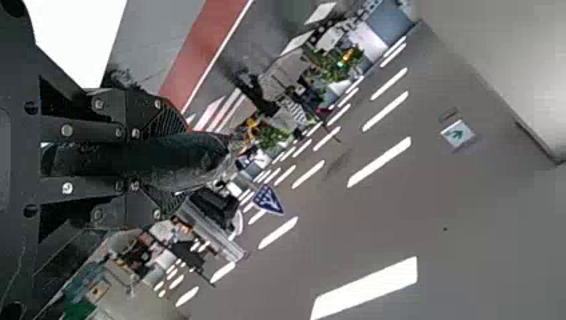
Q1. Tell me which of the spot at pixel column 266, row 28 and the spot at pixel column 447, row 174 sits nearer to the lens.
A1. Looks like the spot at pixel column 447, row 174.

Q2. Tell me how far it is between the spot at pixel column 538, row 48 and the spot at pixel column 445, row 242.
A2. ~1.44 metres

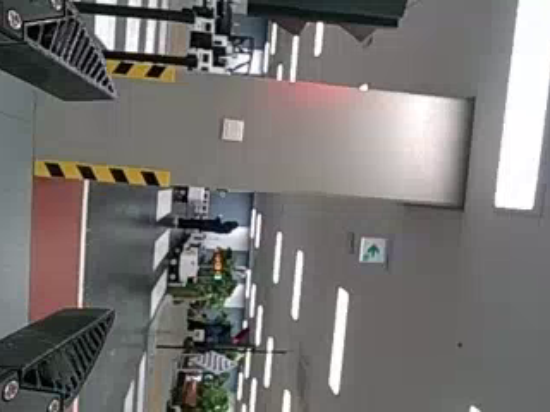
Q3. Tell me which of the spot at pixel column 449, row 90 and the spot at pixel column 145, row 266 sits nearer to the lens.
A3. Looks like the spot at pixel column 449, row 90.

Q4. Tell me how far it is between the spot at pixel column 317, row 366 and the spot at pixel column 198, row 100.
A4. ~4.36 metres

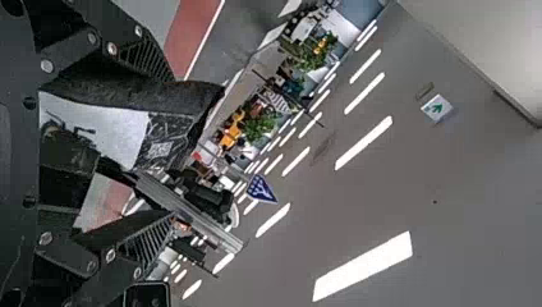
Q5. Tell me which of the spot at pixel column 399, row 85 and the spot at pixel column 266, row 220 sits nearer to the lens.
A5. Looks like the spot at pixel column 399, row 85.

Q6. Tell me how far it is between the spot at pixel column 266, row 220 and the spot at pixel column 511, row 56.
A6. ~5.27 metres

